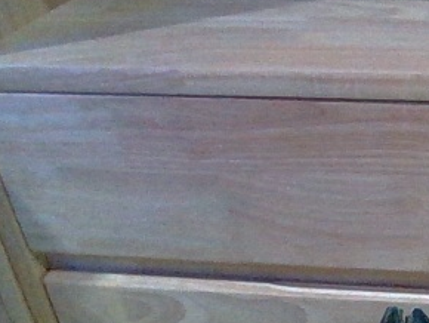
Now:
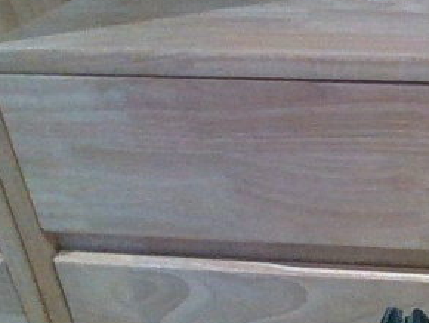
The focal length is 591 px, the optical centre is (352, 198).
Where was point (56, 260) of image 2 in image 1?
[46, 280]
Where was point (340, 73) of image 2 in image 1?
[340, 91]
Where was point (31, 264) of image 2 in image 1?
[21, 284]
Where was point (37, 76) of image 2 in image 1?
[20, 94]
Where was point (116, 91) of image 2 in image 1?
[103, 110]
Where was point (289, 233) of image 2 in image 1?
[287, 255]
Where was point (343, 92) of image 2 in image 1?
[344, 111]
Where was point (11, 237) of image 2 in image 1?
out of view
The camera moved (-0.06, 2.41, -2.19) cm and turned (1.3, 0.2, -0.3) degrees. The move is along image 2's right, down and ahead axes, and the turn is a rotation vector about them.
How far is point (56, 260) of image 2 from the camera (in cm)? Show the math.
In image 1: (46, 280)
Lens distortion: small
Corrected for the turn = (46, 280) rotated by (-1.3, -0.2, 0.3) degrees = (42, 292)
Shift in y = 292 - 260 = 32 px
Pixels from centre = 292 - 198 = 94 px
Depth = (focal length × move down - pixels from centre × move ahead) / shift = (591 × 2.41 - 94 × (-2.19)) / 32 = (1424.31 - (-205.86)) / 32 = 1630.17 / 32 = 50.9 cm
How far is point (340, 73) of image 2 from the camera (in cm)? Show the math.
In image 1: (340, 91)
Lens distortion: small
Corrected for the turn = (340, 91) rotated by (-1.3, -0.2, 0.3) degrees = (339, 105)
Shift in y = 105 - 73 = 32 px
Pixels from centre = 105 - 198 = -93 px
Depth = (focal length × move down - pixels from centre × move ahead) / shift = (591 × 2.41 - (-93) × (-2.19)) / 32 = (1424.31 - 203.67) / 32 = 1220.64 / 32 = 38.1 cm
